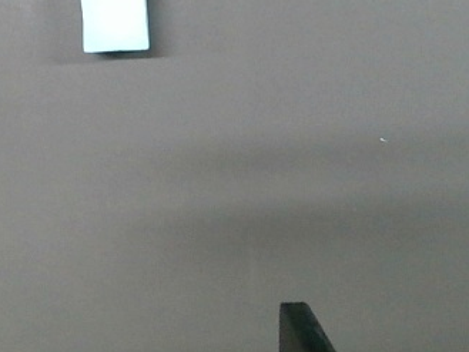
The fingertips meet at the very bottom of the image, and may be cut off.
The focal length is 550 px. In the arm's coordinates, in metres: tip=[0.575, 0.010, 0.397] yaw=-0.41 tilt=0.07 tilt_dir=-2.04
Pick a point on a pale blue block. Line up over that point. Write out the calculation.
Pale blue block: pixel (114, 3)
Spot straight below the gripper: (147, 130)
Gap right in the image ≈ -0.025 m
Gap up in the image ≈ 0.122 m
Image right, in the arm's axes = (cos(yaw), sin(yaw)) = (cos(-0.41), sin(-0.41)) = (0.917, -0.399)
Image up, in the arm's axes = (-sin(yaw), cos(yaw)) = (0.399, 0.917)
Move = gap right * image right + gap up * image up = -0.025 * (0.917, -0.399) + 0.122 * (0.399, 0.917) = (0.026, 0.122) m
Target = tip + move = (0.575, 0.010) + (0.026, 0.122) = (0.601, 0.132) m
Length of the move = sqrt(0.026^2 + 0.122^2) = 0.125 m
Lined up before moving (within 0.02 m)? 0.125 >= 0.02, so no
